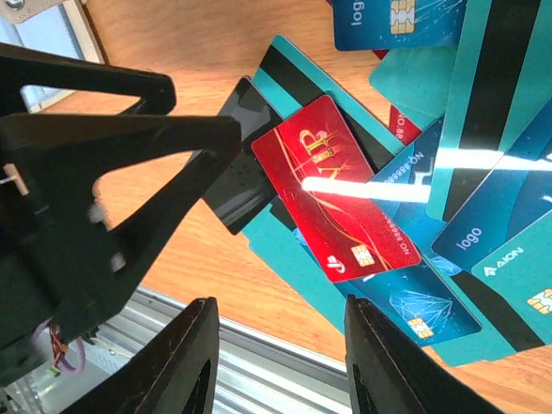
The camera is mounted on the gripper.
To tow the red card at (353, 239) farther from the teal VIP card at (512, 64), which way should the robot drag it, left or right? left
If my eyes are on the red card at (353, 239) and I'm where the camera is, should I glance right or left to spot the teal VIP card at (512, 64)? right
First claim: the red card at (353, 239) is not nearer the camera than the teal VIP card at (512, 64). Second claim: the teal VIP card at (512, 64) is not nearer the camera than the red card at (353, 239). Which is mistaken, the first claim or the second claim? the second claim
